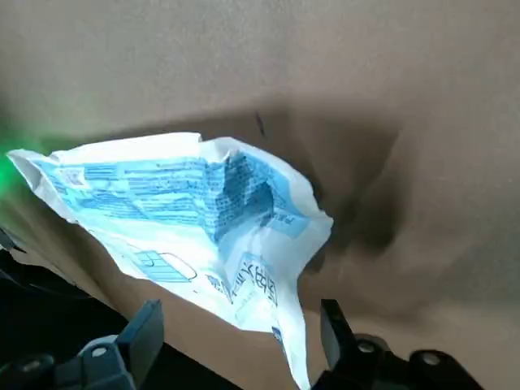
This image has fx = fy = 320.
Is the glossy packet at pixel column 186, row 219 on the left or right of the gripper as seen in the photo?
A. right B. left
B
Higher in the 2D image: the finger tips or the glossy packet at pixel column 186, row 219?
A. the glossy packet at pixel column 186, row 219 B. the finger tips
A
